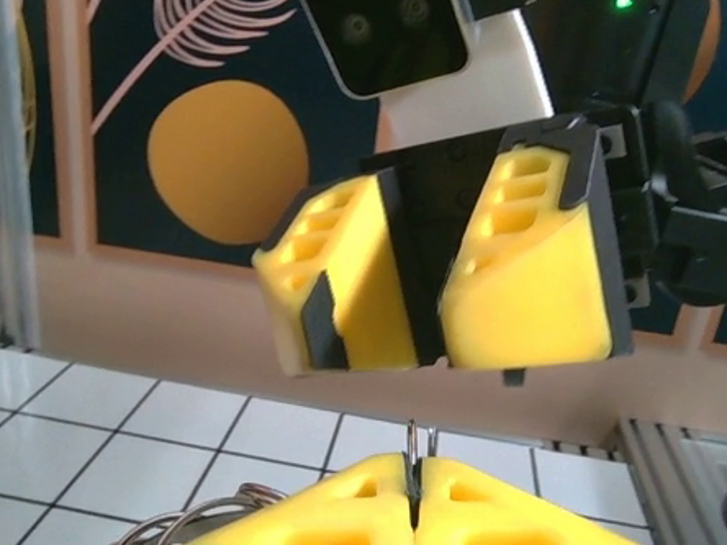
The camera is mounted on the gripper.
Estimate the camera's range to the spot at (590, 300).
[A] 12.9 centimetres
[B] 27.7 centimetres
[A]
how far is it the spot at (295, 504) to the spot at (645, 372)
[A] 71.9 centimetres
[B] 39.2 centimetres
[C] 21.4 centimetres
[A]
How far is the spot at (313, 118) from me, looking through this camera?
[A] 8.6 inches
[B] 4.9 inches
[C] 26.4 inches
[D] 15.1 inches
[C]
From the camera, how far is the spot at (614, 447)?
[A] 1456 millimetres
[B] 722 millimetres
[B]
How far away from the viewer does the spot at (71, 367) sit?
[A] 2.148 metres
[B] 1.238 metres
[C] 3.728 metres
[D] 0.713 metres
[D]
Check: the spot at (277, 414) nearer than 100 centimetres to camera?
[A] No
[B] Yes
[B]
